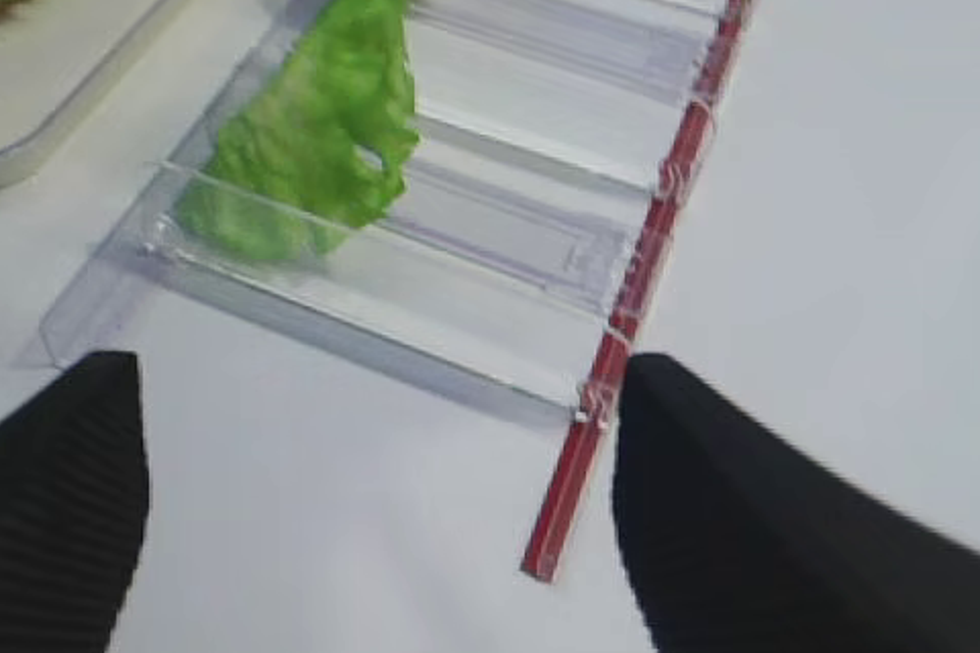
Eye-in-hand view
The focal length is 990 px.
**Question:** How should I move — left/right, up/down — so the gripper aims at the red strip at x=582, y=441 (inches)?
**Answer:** 2.6 right / 5.0 down

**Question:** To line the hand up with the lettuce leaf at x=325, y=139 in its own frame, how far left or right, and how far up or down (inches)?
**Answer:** 0.7 left / 1.5 down

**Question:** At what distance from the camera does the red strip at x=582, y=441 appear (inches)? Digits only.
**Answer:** 12.9

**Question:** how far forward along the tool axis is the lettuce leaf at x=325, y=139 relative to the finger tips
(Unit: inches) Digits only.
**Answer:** 8.4

